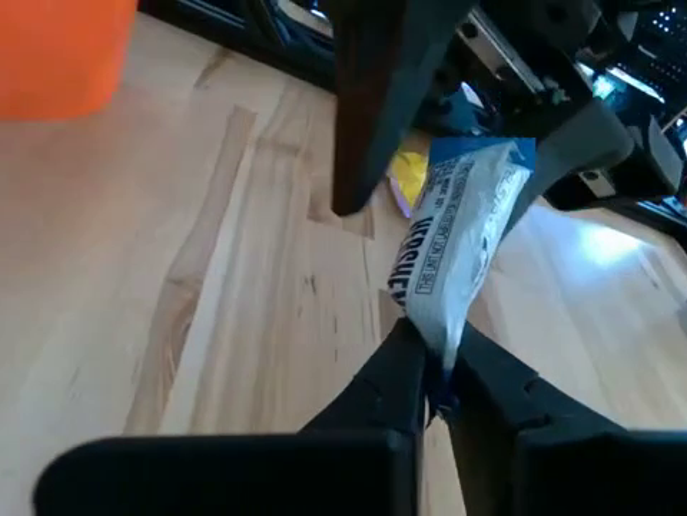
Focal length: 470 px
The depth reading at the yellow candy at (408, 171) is 34.3 cm.
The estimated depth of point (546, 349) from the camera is 27.8 cm.
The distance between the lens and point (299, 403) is 19.3 cm.
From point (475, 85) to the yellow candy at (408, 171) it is 15.6 cm.
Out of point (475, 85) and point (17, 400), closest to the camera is point (17, 400).
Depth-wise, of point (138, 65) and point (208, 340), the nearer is point (208, 340).
